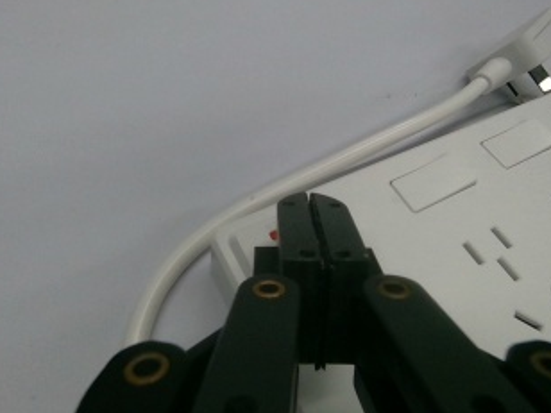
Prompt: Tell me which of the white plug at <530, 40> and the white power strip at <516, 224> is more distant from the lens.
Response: the white plug

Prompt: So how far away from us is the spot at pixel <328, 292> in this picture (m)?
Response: 0.076 meters

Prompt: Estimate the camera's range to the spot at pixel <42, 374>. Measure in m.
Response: 0.113 meters

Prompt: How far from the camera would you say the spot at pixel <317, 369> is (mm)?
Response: 81 millimeters

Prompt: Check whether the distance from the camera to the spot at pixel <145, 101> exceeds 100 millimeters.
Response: yep

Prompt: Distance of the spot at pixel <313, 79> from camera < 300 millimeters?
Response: yep

